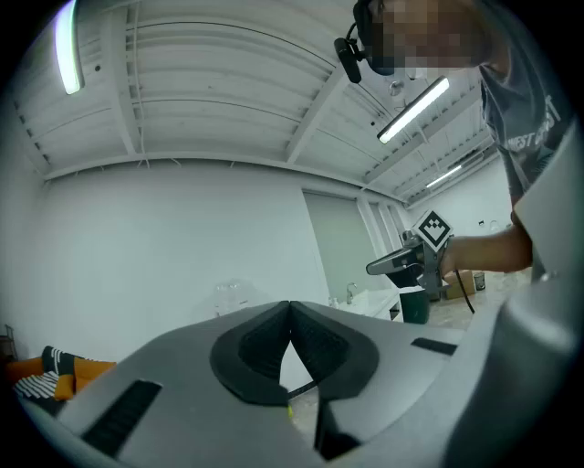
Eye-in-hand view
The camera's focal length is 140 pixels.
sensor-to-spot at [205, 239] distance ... 1.1 meters
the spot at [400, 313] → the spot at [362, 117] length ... 2.5 meters
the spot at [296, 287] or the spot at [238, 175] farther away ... the spot at [238, 175]
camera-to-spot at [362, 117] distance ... 1.3 meters
